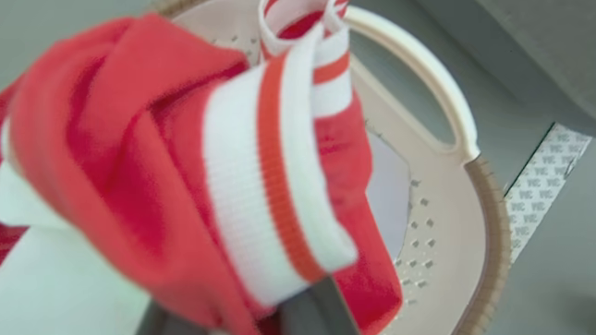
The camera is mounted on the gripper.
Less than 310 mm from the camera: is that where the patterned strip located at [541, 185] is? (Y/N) N.
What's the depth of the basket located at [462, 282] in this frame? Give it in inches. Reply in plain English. From where the picture was taken, the basket located at [462, 282] is about 9.7 in away.
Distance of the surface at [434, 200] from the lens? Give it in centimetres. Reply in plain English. The distance between the lens and the surface at [434, 200] is 27.6 cm.
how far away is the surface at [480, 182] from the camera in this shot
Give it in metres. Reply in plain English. Relative to the camera, the surface at [480, 182] sits at a depth of 0.243 m.
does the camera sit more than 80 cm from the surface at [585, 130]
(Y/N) N.
